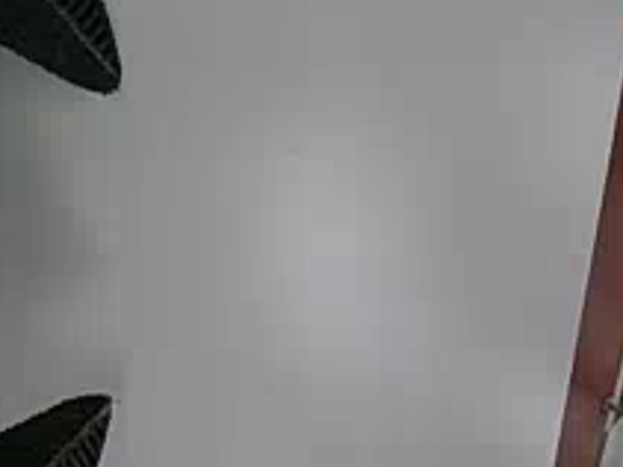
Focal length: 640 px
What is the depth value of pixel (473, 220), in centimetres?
It's 32.7 centimetres away.
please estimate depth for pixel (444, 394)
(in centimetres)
The camera is 37.4 centimetres from pixel (444, 394).
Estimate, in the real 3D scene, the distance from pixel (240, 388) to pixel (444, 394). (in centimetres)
16.0 centimetres
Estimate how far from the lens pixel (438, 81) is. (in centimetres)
Maybe 27.0 centimetres.
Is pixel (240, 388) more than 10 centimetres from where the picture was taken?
Yes.
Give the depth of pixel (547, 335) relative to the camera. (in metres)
Roughly 0.445 metres.
